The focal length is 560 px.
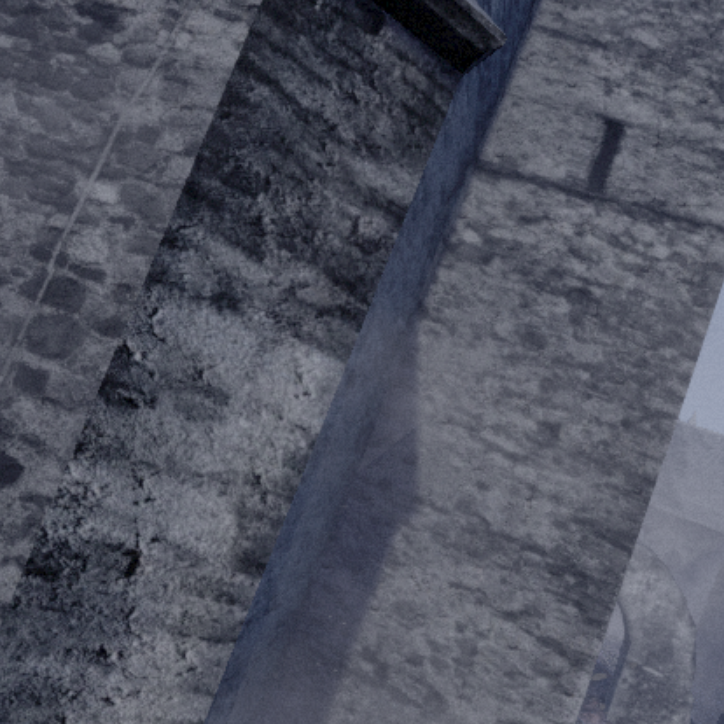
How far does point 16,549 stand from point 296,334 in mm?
2213

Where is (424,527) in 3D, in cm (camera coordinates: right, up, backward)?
(57, -149, -484)

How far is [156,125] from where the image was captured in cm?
349

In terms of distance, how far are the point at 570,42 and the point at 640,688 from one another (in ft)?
39.6

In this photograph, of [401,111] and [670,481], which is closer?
[401,111]

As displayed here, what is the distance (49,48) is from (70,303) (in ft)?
5.44

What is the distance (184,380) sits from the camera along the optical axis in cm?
164

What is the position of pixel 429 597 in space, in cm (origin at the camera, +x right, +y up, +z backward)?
(60, -207, -466)

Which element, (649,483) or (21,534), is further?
(649,483)

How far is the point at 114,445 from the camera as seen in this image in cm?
157

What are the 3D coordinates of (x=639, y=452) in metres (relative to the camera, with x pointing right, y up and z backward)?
(2.42, -0.79, -4.58)

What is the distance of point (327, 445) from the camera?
416 cm

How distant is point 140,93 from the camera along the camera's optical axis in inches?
141

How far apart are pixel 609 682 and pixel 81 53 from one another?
15488mm

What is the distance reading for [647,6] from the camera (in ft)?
18.7

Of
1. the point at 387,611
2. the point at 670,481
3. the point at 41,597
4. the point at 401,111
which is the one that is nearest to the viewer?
the point at 41,597

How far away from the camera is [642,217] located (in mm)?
5135

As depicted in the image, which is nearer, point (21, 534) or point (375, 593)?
point (21, 534)

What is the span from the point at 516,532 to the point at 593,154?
3.66 m

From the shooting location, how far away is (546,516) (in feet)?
15.1

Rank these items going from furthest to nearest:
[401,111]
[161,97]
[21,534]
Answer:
[161,97] → [21,534] → [401,111]

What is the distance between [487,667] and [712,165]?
499cm

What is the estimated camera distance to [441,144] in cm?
445
